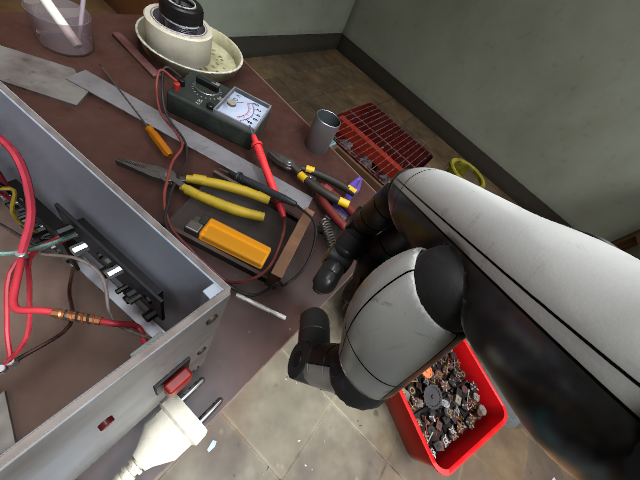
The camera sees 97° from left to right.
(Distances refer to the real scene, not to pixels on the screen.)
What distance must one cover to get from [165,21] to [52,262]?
34.6 cm

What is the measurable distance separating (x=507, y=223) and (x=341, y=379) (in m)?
0.094

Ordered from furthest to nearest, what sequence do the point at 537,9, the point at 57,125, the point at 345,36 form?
the point at 345,36
the point at 537,9
the point at 57,125

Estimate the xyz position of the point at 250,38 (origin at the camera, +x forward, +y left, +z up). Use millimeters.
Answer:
(1385, 338, 979)

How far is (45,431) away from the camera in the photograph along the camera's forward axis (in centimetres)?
7.4

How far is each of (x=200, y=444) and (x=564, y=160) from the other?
2061 millimetres

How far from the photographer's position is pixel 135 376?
96 mm

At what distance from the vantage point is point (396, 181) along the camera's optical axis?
15.7 centimetres

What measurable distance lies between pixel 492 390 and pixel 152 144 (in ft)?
3.234

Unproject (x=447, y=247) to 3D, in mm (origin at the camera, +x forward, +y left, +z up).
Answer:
(103, -46, -3)

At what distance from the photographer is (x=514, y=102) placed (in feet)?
5.170

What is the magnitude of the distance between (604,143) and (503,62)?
0.656 m

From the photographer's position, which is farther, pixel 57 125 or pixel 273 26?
pixel 273 26

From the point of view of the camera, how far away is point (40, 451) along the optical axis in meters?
0.079

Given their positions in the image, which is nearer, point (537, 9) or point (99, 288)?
point (99, 288)

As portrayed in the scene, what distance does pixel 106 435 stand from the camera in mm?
135

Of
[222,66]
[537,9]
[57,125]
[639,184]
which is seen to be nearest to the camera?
[57,125]

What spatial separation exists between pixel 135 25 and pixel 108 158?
0.229m

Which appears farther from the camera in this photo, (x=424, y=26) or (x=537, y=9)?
(x=424, y=26)

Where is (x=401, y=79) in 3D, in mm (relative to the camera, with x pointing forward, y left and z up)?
(1853, -530, 1044)

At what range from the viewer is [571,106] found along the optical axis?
1.451 meters

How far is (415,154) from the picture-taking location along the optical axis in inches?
50.50

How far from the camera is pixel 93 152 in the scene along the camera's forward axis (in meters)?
0.277
